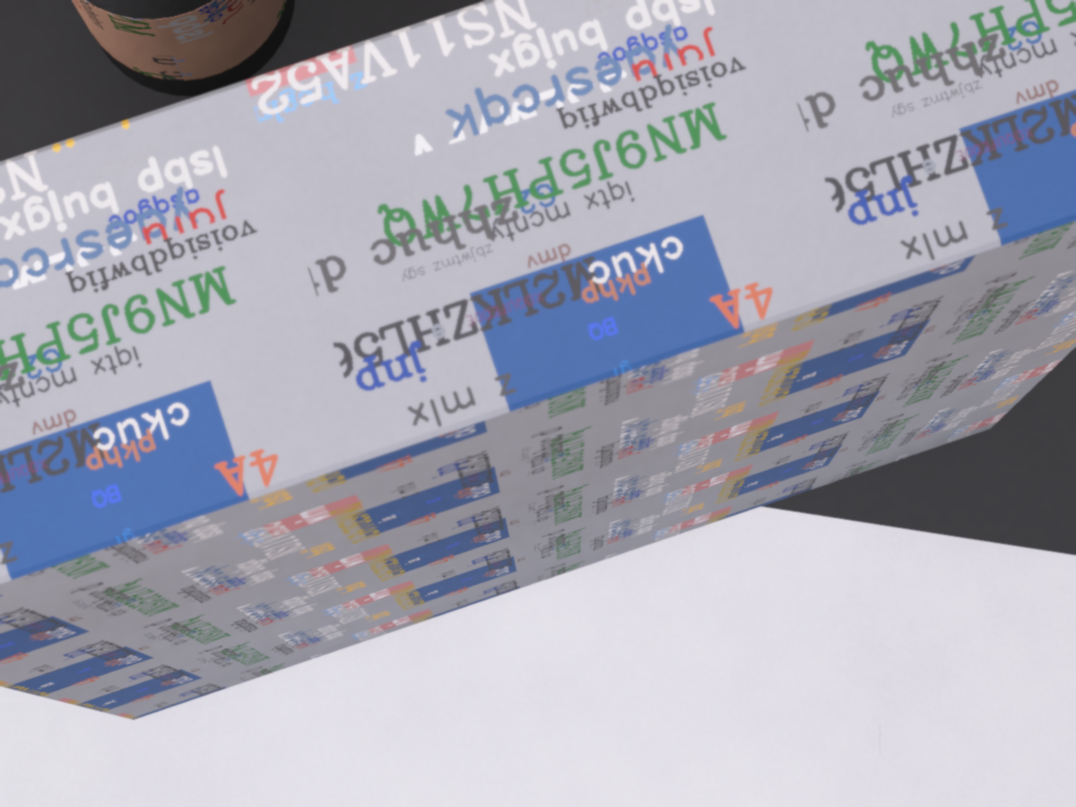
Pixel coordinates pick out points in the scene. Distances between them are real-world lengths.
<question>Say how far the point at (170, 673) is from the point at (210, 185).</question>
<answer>8.1 inches</answer>
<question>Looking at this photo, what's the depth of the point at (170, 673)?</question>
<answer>22.5 inches</answer>
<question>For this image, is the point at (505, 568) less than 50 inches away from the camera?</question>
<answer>yes</answer>
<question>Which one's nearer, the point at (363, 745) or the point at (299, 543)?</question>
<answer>the point at (299, 543)</answer>
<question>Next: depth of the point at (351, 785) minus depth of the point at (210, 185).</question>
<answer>10.1 inches</answer>
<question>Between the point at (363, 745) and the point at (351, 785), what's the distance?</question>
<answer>0.4 inches</answer>
